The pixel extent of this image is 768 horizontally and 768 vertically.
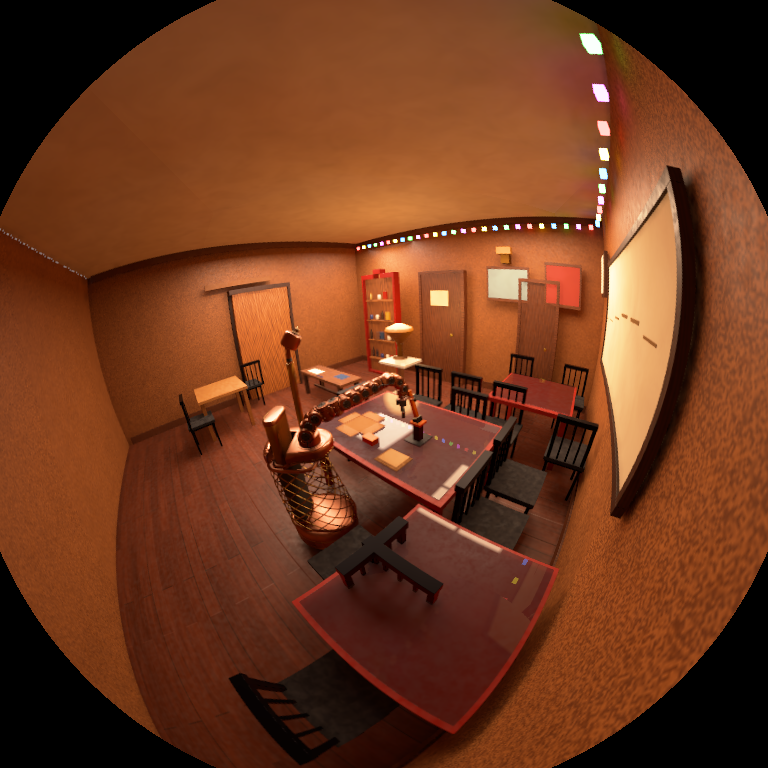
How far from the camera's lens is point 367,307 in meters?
5.52

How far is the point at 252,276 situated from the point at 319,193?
2711 millimetres

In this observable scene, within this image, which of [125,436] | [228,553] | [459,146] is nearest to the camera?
[459,146]

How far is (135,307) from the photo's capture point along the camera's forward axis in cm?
272.7

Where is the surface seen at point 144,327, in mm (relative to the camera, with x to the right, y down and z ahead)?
(-4230, -998, 2951)

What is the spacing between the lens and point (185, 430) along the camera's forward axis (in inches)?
141.68

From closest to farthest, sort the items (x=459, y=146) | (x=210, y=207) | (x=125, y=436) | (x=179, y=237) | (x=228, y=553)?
(x=459, y=146), (x=228, y=553), (x=210, y=207), (x=179, y=237), (x=125, y=436)

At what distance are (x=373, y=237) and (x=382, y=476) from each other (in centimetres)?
542.7

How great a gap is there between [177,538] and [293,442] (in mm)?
1829

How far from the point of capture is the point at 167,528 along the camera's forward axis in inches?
65.06

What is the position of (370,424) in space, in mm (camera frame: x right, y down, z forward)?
(-122, 366, 2262)

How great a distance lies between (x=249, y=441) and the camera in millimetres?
3334

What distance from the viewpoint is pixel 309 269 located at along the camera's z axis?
204.56 inches

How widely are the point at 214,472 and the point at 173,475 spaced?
2.362 ft

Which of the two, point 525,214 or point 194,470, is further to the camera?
point 525,214

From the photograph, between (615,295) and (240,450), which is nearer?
(615,295)

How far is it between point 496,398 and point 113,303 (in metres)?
6.11

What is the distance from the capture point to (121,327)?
2.60m

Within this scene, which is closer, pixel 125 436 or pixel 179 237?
pixel 179 237

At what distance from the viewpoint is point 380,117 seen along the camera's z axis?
3.358ft

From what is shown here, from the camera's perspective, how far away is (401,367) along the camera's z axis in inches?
156.87

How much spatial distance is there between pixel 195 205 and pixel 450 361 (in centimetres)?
489.2

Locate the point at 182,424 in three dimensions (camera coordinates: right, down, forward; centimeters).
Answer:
(-394.8, 79.3, 380.4)
